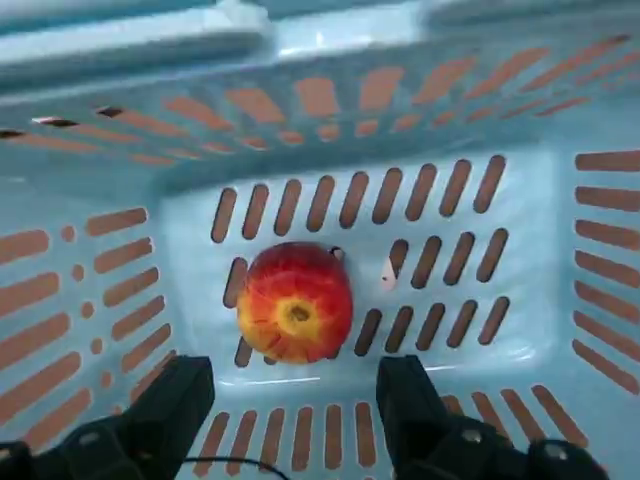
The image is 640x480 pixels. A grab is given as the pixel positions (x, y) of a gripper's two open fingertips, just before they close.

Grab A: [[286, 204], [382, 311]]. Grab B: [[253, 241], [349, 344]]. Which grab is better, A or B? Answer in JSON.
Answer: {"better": "B", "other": "slips"}

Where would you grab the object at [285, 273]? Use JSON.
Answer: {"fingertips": [[229, 274], [369, 318]]}

